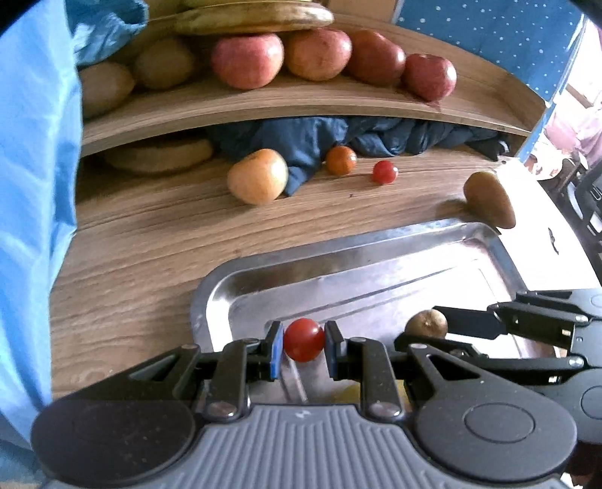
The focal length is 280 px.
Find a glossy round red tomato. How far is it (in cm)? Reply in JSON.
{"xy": [304, 338], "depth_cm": 13.9}
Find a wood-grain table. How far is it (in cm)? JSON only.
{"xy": [157, 256], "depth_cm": 18.7}
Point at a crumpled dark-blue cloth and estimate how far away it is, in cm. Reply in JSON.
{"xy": [338, 139], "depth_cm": 24.4}
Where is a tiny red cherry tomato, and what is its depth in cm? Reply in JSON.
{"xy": [385, 172], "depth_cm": 25.4}
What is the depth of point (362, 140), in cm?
26.9
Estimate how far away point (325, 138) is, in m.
0.238
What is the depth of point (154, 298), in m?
0.171
